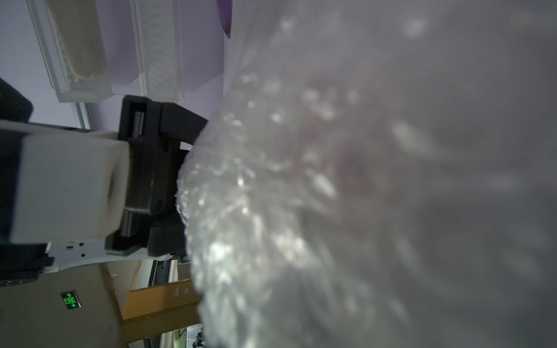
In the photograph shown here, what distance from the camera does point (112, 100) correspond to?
58.2 centimetres

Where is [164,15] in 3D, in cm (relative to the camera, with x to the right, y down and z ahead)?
(-26.9, -35.1, 47.3)

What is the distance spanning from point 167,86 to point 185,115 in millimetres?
499

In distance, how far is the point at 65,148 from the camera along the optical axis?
2.34 inches

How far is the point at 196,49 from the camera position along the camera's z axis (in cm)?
60.2

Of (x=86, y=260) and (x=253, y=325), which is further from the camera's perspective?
(x=86, y=260)

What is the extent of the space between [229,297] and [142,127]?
0.13m

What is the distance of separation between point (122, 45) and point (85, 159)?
26.74 inches

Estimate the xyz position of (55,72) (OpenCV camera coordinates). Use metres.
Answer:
(-0.466, -0.193, 0.412)

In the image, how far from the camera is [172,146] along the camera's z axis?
14.6 cm

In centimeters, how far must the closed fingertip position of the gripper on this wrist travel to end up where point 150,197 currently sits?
9.5

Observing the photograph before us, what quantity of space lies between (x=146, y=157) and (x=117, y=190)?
59 mm

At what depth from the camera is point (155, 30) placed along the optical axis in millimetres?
466

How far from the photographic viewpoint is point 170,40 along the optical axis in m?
0.51

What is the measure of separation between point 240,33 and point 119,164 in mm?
367

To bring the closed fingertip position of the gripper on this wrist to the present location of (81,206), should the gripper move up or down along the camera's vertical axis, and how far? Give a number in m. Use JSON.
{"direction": "up", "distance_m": 0.040}

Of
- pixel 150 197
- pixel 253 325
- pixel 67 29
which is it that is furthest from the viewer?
pixel 67 29

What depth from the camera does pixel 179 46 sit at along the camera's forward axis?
21.35 inches

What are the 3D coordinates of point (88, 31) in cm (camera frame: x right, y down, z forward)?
(-42.8, -29.8, 44.5)

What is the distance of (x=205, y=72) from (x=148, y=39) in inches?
7.54

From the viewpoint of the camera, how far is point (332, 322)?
0.202 feet

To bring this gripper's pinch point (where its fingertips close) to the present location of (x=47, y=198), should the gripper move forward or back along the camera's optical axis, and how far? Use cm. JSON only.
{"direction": "back", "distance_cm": 3.8}

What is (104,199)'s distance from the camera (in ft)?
0.21

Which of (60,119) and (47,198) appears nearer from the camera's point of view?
(47,198)

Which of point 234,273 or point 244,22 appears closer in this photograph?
point 234,273

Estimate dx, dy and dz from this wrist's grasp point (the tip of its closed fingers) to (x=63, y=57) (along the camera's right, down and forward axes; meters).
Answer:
(-0.451, -0.275, 0.317)

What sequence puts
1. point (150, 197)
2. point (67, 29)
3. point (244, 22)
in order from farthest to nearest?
1. point (67, 29)
2. point (244, 22)
3. point (150, 197)
